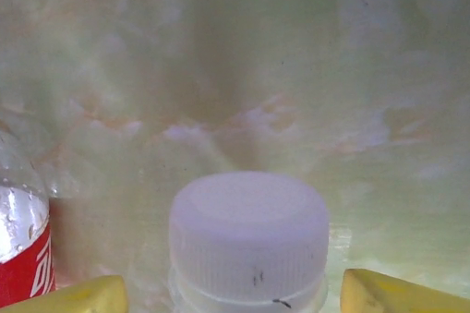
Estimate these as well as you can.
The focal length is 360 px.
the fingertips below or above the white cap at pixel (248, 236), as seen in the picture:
below
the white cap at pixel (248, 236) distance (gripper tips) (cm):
3.3
